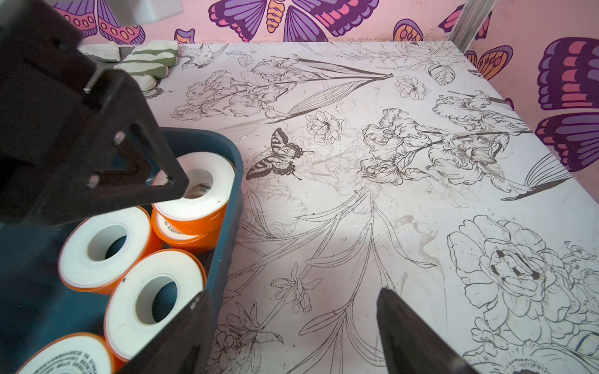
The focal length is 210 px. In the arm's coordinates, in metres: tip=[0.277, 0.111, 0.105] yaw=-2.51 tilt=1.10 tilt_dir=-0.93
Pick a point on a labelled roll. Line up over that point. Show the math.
Labelled roll: at (90, 273)
Spot straight below the gripper: (296, 325)
Error right in the picture ≈ -0.165 m
Error up in the picture ≈ 0.029 m
Picture right, in the arm's axes = (cos(yaw), sin(yaw)) = (cos(-2.51), sin(-2.51)) = (-0.807, -0.590)
Picture up, in the arm's axes = (-sin(yaw), cos(yaw)) = (0.590, -0.807)
Move = error right · picture right + error up · picture up = -0.165 · (-0.807, -0.590) + 0.029 · (0.590, -0.807) = (0.150, 0.074) m
Target = tip + move = (0.277, 0.111) + (0.150, 0.074) = (0.427, 0.185) m
Length of the move = √(0.150² + 0.074²) = 0.167 m
Already lined up (within 0.02 m)? 0.167 ≥ 0.02, so no
